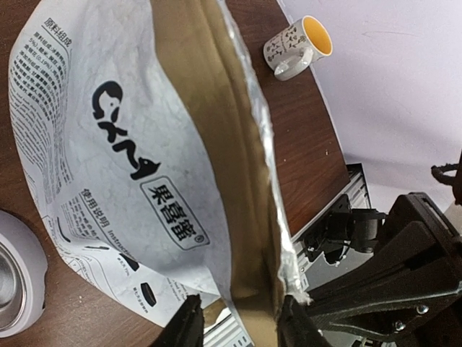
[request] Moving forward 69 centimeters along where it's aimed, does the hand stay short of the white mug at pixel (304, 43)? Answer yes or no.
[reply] No
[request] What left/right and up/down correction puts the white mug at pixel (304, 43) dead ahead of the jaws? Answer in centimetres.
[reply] 11.3 centimeters right, then 15.4 centimeters up
